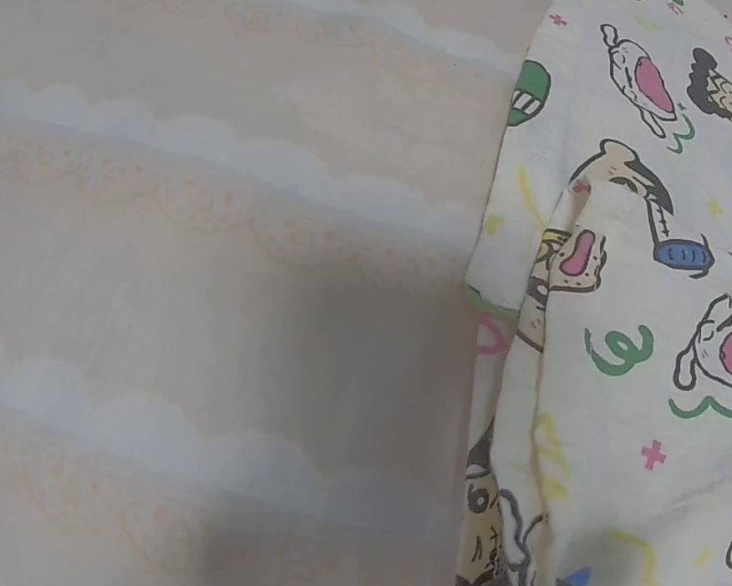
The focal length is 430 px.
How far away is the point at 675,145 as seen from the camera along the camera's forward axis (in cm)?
14.2

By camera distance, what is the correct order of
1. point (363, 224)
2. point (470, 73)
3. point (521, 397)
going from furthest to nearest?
point (470, 73) > point (363, 224) > point (521, 397)

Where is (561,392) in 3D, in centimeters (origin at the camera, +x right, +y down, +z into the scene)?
(4.4, 2.2, 9.1)

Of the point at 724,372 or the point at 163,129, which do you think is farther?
the point at 163,129

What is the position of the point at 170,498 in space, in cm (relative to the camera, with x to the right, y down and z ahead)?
(-4.7, 4.4, 9.5)

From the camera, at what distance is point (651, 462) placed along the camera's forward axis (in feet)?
0.28

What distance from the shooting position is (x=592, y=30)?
0.526 feet

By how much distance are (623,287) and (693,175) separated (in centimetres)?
8.2

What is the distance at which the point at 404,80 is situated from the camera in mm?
144

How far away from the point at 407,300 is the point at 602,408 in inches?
2.23

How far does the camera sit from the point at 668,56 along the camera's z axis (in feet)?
0.53

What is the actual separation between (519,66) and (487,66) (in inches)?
0.53

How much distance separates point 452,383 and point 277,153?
8.2 cm

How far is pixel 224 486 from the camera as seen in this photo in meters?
0.10

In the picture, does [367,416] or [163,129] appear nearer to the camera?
[367,416]

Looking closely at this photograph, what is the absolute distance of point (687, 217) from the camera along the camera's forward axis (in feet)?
0.41

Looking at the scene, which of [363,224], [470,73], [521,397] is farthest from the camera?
[470,73]

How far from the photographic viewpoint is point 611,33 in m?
0.16

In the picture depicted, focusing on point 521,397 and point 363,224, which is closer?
point 521,397

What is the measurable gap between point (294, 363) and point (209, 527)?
43 mm

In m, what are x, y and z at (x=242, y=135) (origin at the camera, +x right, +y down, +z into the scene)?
(-0.038, -0.046, 0.132)

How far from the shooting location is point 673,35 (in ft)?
0.55

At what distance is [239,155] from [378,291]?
0.06m
